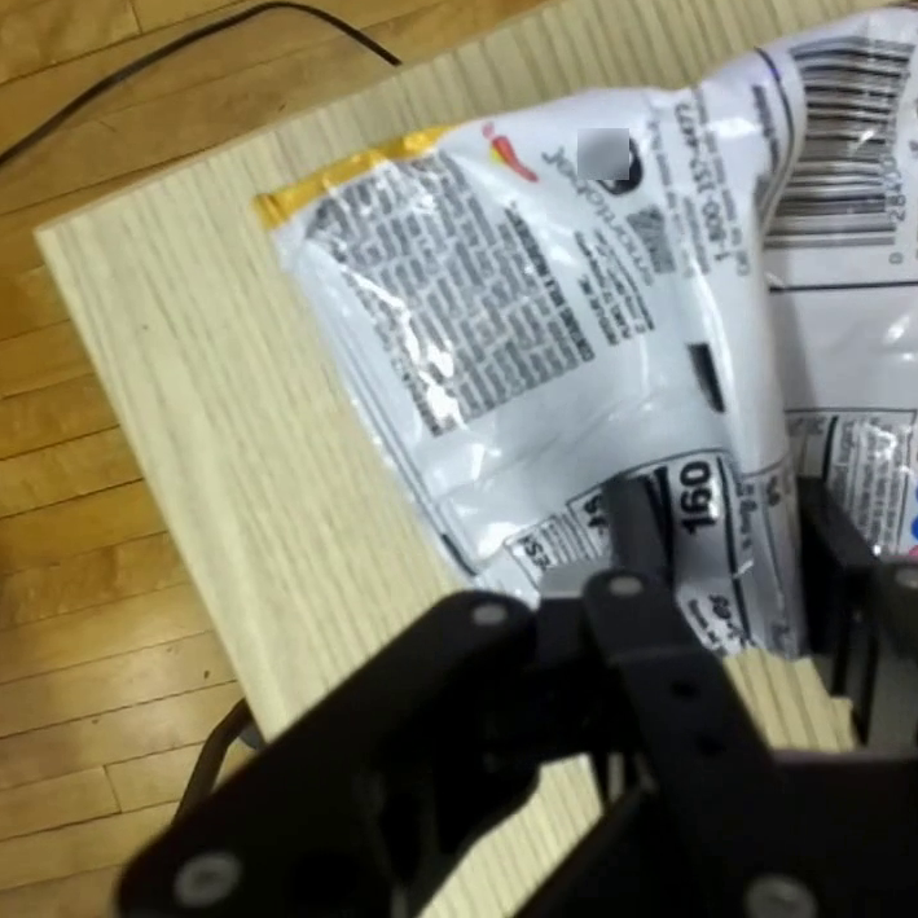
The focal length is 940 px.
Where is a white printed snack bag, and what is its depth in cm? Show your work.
Location: (512, 298)
Edge pixels: (616, 87), (760, 649)
Span in pixels = √((760 − 616)² + (649 − 87)²) = 580 px
Actual span ≈ 9.0 cm
Distance = focal length × actual span / span in pixels = 940 × 9.0 / 580 = 14.6 cm
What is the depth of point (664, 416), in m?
0.147
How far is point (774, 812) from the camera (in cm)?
7.7
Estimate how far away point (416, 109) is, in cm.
18.8
